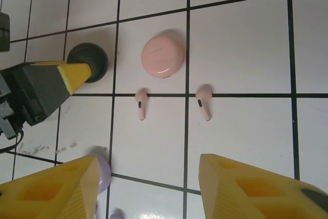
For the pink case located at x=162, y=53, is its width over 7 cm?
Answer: No.
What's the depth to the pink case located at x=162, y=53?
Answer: 25.0 cm.
